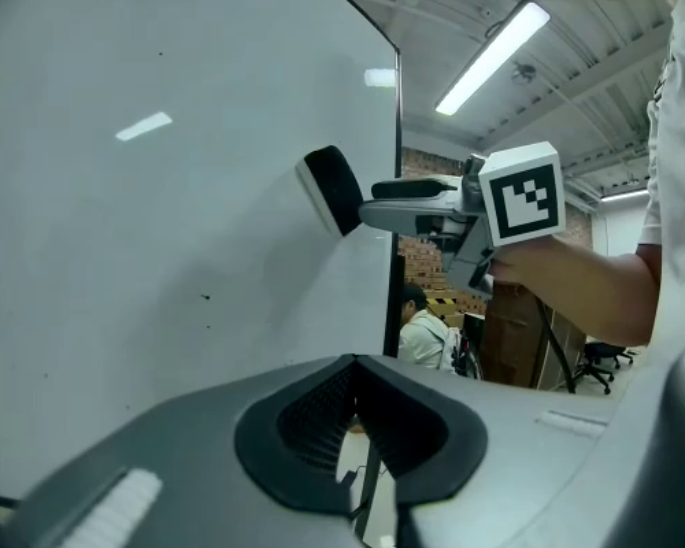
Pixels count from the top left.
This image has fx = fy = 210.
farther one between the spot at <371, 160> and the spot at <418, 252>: spot at <418, 252>
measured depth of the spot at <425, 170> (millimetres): 2403
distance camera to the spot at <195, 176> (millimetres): 167
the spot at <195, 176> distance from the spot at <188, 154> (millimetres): 24
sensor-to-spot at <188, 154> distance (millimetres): 158
